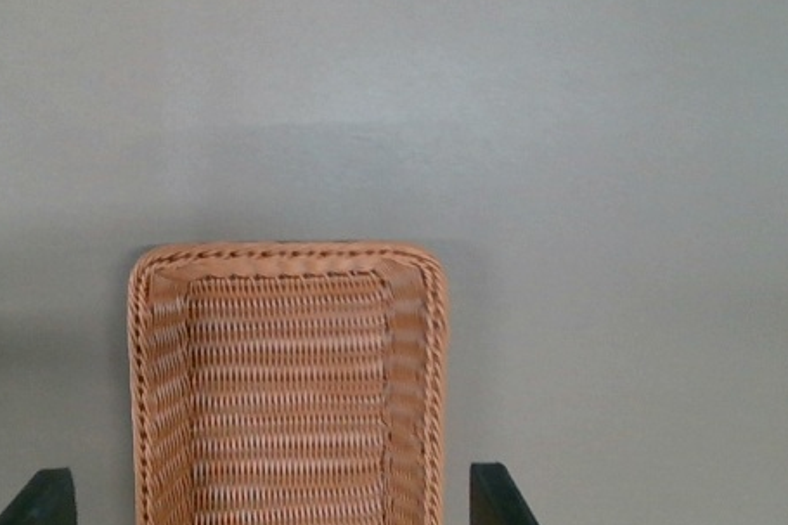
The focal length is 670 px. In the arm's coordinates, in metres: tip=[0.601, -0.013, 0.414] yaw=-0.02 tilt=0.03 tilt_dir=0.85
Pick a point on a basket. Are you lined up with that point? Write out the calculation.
Basket: pixel (288, 378)
Going straight down, the gripper lands at: (289, 263)
Error right in the image ≈ -0.003 m
Error up in the image ≈ -0.103 m
Image right, in the arm's axes = (cos(yaw), sin(yaw)) = (cos(-0.02), sin(-0.02)) = (1.000, -0.020)
Image up, in the arm's axes = (-sin(yaw), cos(yaw)) = (0.020, 1.000)
Move = error right · image right + error up · image up = -0.003 · (1.000, -0.020) + (-0.103) · (0.020, 1.000) = (-0.005, -0.103) m
New position = tip + move = (0.601, -0.013) + (-0.005, -0.103) = (0.596, -0.116) m
Length of the move = √((-0.005)² + (-0.103)²) = 0.103 m
Lined up (within 0.02 m)? 0.103 ≥ 0.02, so no
